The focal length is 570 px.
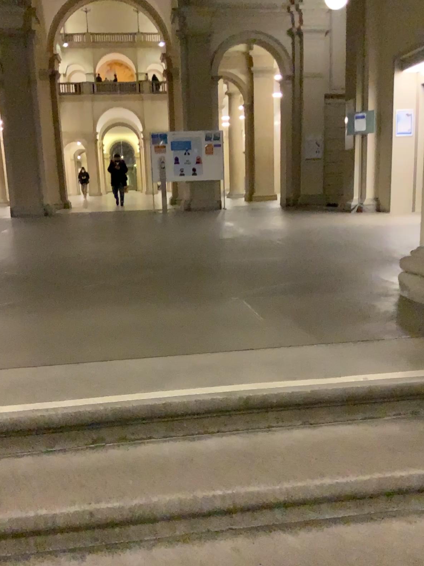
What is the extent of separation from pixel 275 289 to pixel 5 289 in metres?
1.75

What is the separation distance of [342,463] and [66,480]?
777 millimetres

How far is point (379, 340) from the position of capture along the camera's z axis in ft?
7.57

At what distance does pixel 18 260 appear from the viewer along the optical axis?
4794mm

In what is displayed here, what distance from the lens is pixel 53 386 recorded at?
1880 millimetres

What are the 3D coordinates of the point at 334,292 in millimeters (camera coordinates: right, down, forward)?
(711, 55, 3312)

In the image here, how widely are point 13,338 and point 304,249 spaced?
3034mm

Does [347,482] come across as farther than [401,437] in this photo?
No

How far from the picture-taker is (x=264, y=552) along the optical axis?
4.77 feet

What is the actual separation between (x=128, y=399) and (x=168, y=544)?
460 millimetres

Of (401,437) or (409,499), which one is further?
(401,437)

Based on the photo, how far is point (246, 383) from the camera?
1.86m

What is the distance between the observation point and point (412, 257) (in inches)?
120

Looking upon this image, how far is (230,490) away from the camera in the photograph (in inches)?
59.1

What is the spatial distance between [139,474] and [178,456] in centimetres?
15

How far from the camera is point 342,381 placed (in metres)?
1.87

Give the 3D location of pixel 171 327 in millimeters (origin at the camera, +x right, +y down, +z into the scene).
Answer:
(-188, 204, 2608)

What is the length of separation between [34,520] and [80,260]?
3.49 meters

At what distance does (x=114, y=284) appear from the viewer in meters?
3.78

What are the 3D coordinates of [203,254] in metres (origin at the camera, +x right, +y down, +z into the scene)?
(-0.08, -0.24, 4.91)
